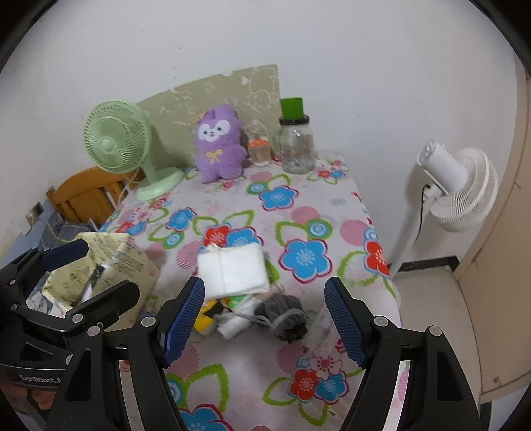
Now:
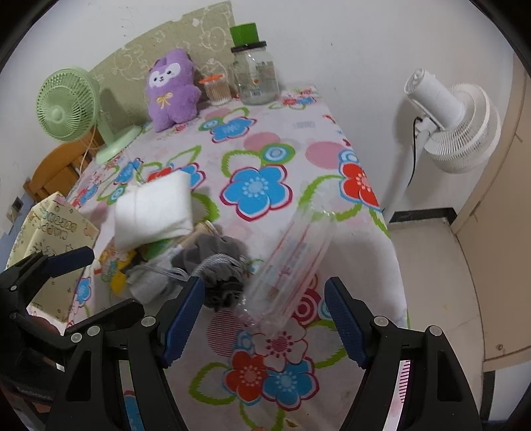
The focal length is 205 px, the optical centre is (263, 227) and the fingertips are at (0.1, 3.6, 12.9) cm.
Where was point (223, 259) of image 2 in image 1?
[298, 312]
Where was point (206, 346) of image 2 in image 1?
[277, 366]
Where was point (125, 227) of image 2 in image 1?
[214, 283]
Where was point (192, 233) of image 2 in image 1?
[269, 292]
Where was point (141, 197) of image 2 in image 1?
[226, 261]
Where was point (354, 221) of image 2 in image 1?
[372, 286]
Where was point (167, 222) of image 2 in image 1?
[252, 284]
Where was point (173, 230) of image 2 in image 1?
[254, 289]
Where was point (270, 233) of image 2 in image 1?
[318, 293]
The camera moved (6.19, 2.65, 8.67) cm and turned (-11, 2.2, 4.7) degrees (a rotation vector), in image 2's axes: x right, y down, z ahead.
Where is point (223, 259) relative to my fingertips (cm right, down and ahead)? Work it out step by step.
Match in image 1: (298, 312)
Lens distortion: too large to triangulate
Depth ≈ 13.8 cm
Right of the camera = (x - centre x) × depth / focal length = (223 - 263) × 13.8 / 205 = -2.7 cm
Down from the camera = (y - centre y) × depth / focal length = (259 - 227) × 13.8 / 205 = 2.2 cm
Offset = (right, down, depth) - fingertips = (-2.7, 2.2, 13.8) - (0.1, 3.6, 12.9) = (-2.8, -1.4, 0.9) cm
If I closed now, would that point be between the fingertips? maybe
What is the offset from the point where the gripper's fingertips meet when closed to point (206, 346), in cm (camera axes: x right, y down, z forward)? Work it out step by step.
Match in image 1: (277, 366)
Lens distortion: too large to triangulate
Depth ≈ 13.4 cm
Right of the camera ≈ -4.4 cm
Down from the camera ≈ 9.2 cm
Offset = (right, down, depth) - fingertips = (-4.4, 9.2, 13.4) - (0.1, 3.6, 12.9) = (-4.5, 5.6, 0.5) cm
If I closed now, would that point be between the fingertips? no
